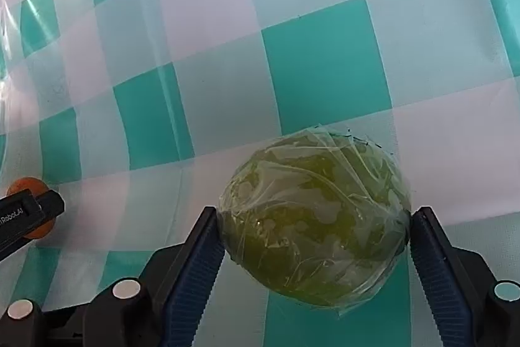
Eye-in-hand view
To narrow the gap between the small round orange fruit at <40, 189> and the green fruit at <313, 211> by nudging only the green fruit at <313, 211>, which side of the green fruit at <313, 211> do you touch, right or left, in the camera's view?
right
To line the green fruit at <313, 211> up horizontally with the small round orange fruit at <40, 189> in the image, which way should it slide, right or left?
left
